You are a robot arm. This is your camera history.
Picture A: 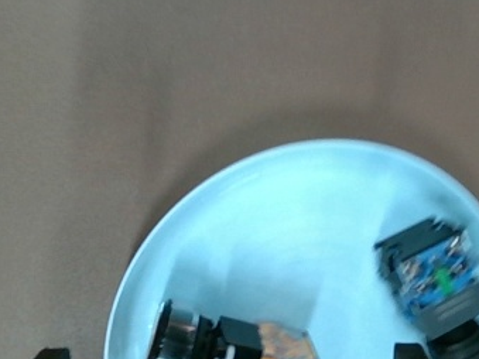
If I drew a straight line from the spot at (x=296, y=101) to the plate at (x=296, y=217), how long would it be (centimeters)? 5.1
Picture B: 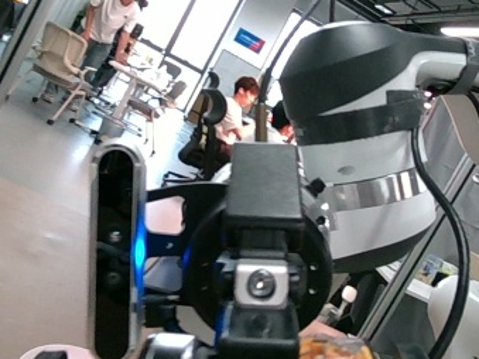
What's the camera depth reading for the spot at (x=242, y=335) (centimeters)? 14.2
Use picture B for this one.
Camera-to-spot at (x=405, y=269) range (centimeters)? 155.4
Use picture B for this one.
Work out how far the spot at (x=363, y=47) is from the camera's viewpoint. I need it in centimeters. 39.1
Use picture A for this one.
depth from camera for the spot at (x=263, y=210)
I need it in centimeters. 23.8
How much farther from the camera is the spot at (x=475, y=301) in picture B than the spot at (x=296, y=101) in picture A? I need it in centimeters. 55.1
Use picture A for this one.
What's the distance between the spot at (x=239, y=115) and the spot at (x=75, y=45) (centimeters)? 7.2
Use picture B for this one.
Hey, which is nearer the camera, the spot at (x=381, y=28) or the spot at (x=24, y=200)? spot at (x=381, y=28)
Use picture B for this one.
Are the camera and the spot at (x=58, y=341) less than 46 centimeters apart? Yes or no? no
